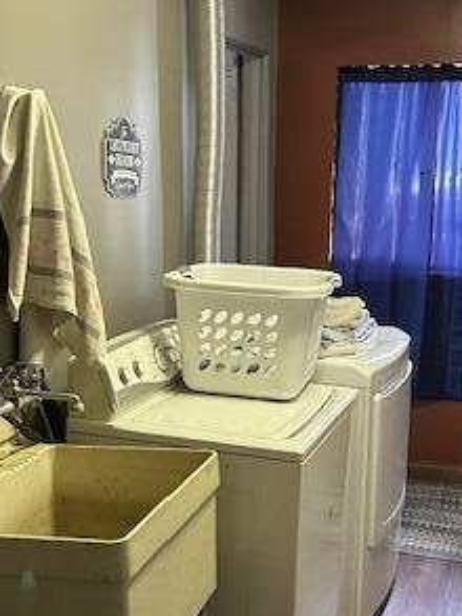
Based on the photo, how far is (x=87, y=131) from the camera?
2.55 m

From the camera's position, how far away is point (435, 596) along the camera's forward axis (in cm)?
331

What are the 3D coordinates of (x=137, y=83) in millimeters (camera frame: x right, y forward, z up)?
(-285, 2839, 685)

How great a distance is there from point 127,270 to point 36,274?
0.74 m

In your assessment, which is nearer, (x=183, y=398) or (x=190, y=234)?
(x=183, y=398)

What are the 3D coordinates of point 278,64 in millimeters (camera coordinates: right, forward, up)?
(227, 4391, 1153)

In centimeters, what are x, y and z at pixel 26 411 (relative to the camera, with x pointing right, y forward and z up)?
(-51, 227, -26)

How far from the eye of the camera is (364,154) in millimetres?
4294

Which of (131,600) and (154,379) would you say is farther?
(154,379)

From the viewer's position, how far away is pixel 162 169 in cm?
307

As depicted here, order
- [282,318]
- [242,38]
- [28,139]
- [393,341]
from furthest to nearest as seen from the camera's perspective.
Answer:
[242,38], [393,341], [282,318], [28,139]

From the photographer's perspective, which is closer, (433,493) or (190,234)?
(190,234)

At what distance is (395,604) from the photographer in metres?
3.24

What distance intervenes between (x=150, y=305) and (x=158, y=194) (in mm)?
371

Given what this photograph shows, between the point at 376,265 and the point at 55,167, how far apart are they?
8.11 ft

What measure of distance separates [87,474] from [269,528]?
0.47 meters

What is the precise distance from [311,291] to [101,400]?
0.63m

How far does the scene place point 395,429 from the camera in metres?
3.04

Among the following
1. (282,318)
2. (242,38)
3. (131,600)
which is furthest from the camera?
(242,38)

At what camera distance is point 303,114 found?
4392mm

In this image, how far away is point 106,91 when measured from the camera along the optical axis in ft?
8.67

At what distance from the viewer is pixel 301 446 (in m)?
2.17

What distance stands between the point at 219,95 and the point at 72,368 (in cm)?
130
